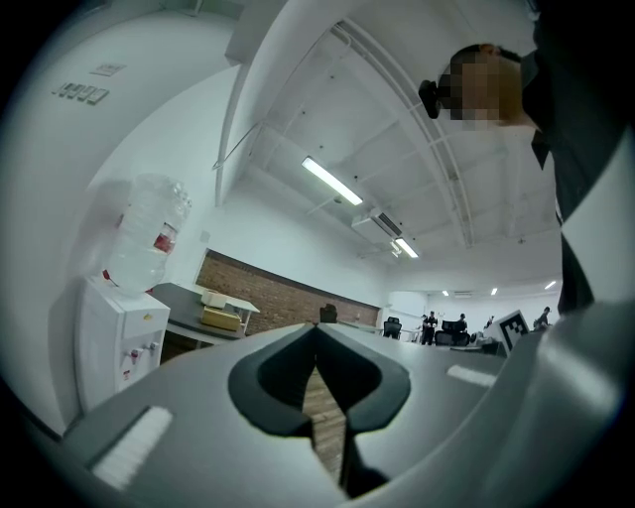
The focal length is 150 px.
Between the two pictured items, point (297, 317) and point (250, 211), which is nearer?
point (250, 211)

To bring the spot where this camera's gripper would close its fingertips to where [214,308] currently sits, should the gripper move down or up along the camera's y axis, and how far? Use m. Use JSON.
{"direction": "down", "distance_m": 0.438}

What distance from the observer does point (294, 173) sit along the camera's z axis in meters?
2.716

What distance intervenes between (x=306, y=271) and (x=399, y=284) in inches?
135.71

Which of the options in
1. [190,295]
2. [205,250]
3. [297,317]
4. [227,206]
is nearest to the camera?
[190,295]

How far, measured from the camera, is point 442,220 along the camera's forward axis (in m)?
2.865

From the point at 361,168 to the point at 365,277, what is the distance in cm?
318.0

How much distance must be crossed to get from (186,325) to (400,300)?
641.3cm

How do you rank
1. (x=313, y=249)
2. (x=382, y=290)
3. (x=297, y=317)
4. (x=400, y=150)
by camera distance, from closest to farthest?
(x=400, y=150) → (x=297, y=317) → (x=313, y=249) → (x=382, y=290)

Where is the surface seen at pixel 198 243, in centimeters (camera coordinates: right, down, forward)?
(-189.0, -15.2, 212.5)

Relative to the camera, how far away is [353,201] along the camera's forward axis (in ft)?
7.961

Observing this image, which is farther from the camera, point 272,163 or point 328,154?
point 272,163

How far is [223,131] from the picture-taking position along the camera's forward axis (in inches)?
37.49

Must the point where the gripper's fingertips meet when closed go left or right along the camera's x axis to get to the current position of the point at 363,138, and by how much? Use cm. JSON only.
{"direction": "right", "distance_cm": 74.3}

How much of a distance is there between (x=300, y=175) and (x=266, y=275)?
6.902 ft

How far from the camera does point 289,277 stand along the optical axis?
3088 mm

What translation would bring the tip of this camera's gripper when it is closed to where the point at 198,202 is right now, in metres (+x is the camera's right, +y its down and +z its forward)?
(-1.272, -0.605, 1.266)

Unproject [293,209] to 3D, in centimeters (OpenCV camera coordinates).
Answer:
(-46.9, -98.7, 334.9)

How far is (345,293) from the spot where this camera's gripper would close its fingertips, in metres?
4.035

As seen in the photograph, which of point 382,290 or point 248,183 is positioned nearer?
point 248,183

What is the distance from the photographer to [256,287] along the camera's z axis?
278.3 centimetres

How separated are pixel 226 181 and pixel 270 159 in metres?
1.048

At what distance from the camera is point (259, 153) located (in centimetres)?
230.3

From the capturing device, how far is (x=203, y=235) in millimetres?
2149

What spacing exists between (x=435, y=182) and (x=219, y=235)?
12.831 ft

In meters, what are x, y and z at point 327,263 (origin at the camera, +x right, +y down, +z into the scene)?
(0.354, 0.266, 3.708)

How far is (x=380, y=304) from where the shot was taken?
4.787 metres
